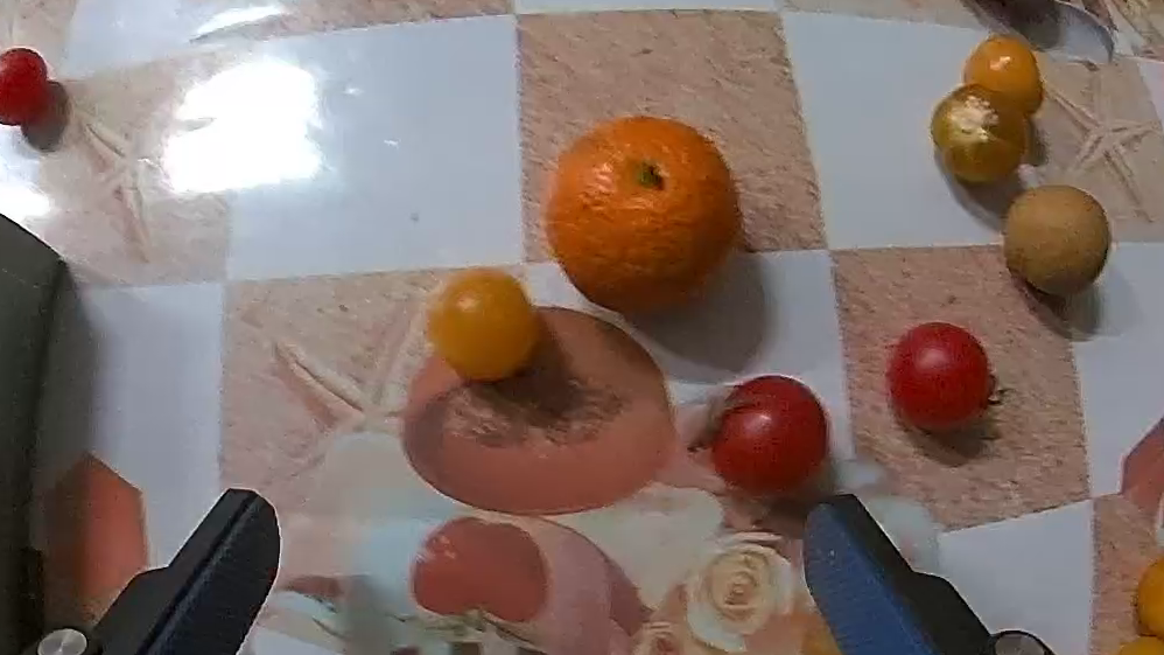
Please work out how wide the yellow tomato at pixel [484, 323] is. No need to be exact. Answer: approx. 0.02 m
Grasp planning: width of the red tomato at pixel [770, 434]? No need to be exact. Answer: approx. 0.02 m
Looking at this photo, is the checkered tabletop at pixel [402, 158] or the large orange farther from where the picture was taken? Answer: the checkered tabletop
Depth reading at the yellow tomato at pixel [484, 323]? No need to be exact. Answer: approx. 0.13 m
